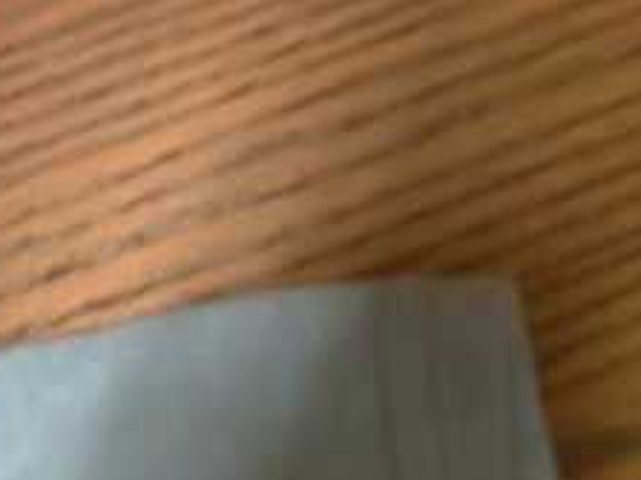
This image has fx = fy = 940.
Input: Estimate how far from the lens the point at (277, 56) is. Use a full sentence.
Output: Looking through the camera, the point at (277, 56) is about 0.123 m away.
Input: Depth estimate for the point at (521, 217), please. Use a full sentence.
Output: Along the camera's viewing axis, the point at (521, 217) is 0.122 m out.
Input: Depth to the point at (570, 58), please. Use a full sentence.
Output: The range from the camera to the point at (570, 58) is 0.124 m.
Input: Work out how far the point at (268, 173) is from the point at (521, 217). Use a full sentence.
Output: The estimated distance from the point at (521, 217) to the point at (268, 173) is 0.033 m.
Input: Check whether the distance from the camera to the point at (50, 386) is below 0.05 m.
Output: No
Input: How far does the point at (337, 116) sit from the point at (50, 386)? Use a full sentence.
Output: The actual distance between the point at (50, 386) and the point at (337, 116) is close to 0.051 m.
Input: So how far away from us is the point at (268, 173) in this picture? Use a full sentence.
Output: From the look of it, the point at (268, 173) is 0.121 m from the camera.
